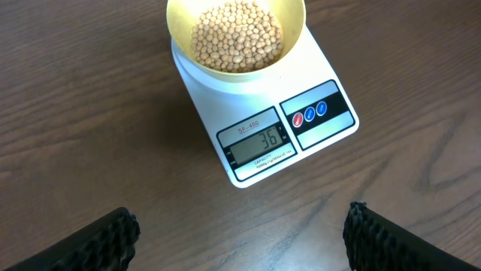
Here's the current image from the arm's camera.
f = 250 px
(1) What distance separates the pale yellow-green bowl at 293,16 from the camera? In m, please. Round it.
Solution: The pale yellow-green bowl at 293,16 sits about 0.22 m away.
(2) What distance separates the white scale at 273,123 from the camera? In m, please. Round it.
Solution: The white scale at 273,123 sits about 0.25 m away.
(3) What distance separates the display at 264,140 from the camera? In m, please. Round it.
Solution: The display at 264,140 sits about 0.25 m away.
